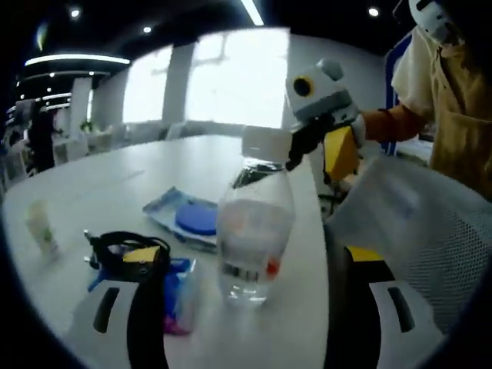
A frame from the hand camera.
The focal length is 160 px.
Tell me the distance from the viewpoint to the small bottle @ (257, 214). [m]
~0.093m
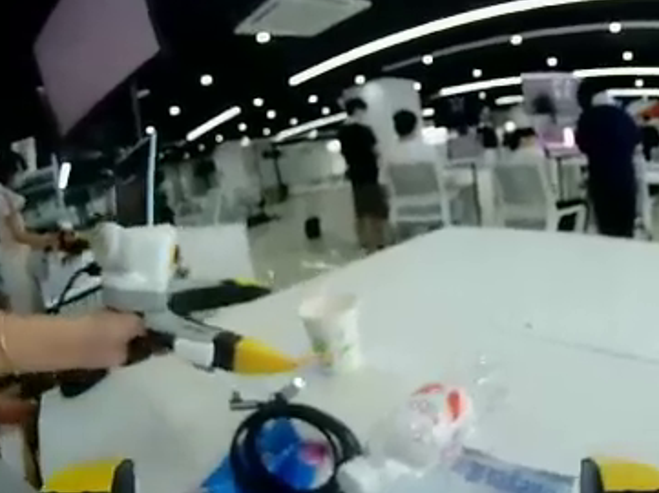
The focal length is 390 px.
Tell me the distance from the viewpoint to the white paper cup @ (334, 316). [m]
~0.427m
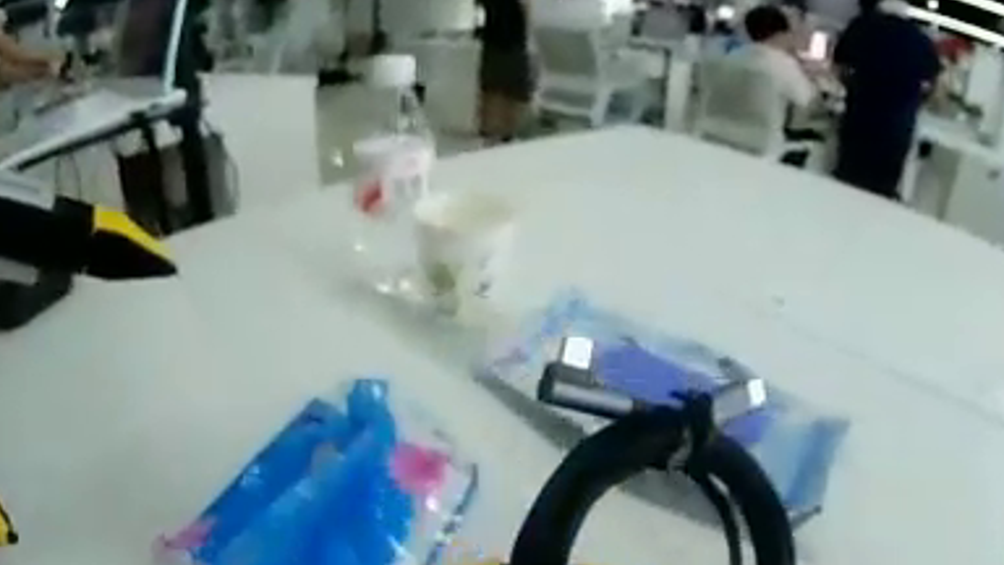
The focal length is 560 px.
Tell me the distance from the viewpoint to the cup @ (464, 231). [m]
~0.333m
